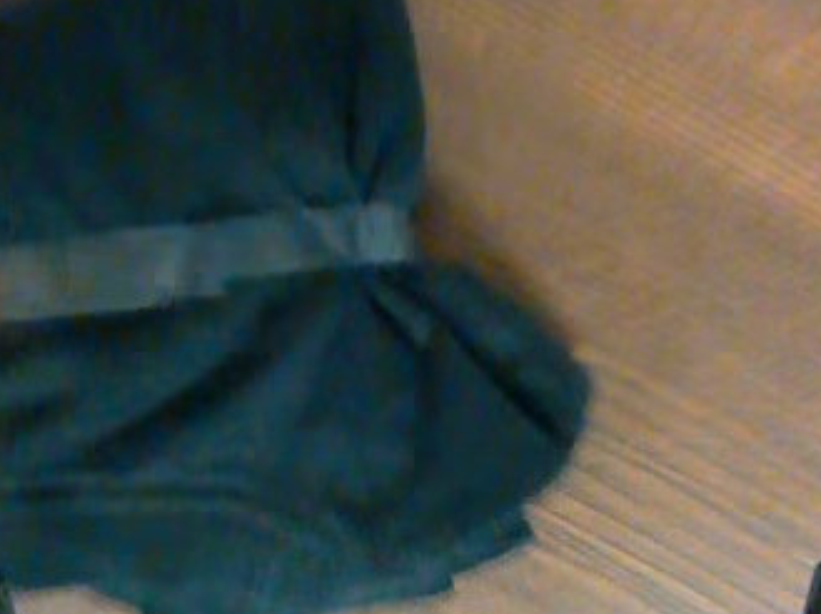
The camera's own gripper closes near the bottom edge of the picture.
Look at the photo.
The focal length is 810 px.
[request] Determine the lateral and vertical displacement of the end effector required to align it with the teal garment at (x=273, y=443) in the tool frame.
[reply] left by 3.6 cm, then down by 4.6 cm
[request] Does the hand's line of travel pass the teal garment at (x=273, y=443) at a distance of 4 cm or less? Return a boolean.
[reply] false
